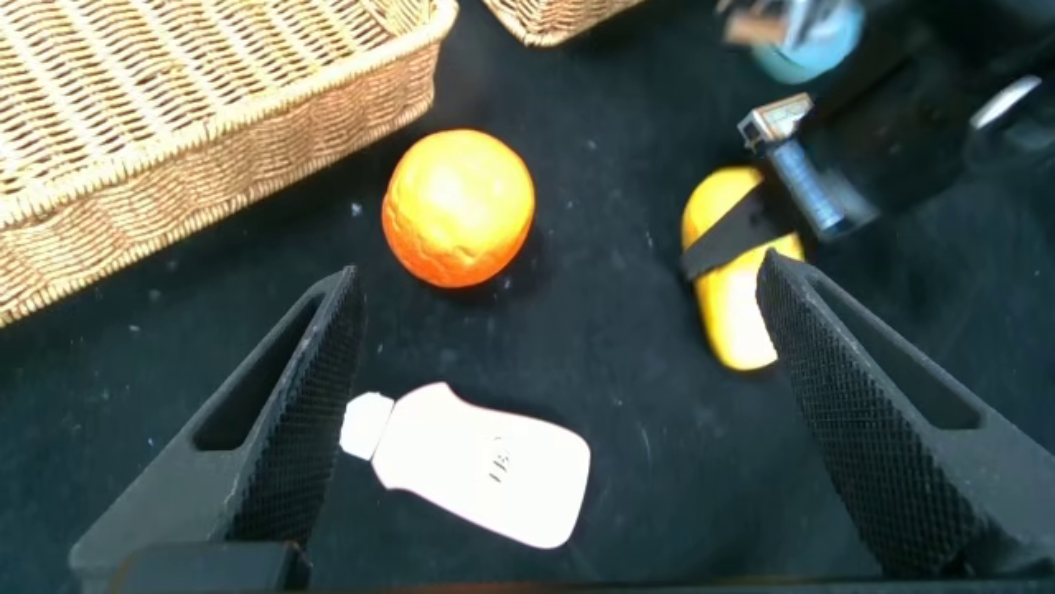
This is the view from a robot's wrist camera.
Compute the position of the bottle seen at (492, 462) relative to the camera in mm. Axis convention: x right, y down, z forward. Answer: (-11, 74, 234)
